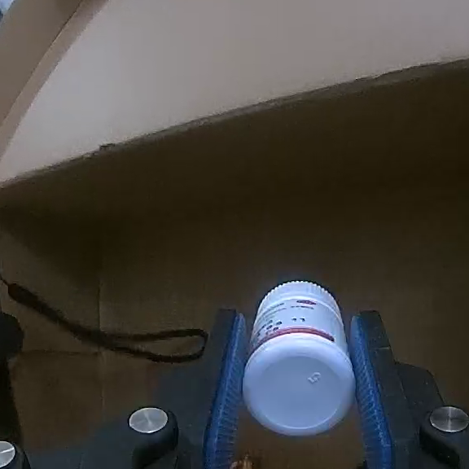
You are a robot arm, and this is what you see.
Tell me how far into the scene the pill bottle near <295, 372> sits, measured from the camera.
4.0 inches
How wide is the pill bottle near <295, 372>, so I know how far to open the claw?
0.9 inches
